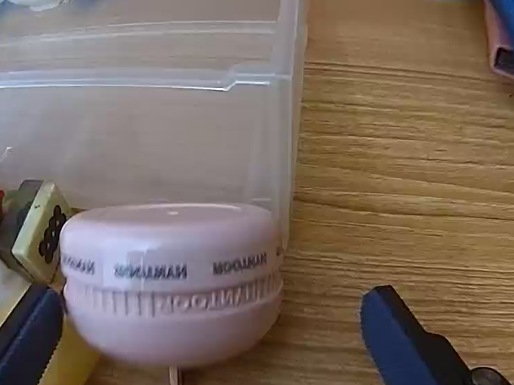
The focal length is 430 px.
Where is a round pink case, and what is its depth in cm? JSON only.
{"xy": [164, 283], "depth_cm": 9.3}
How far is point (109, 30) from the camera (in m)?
0.27
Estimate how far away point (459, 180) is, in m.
0.16
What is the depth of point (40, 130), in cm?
14.1
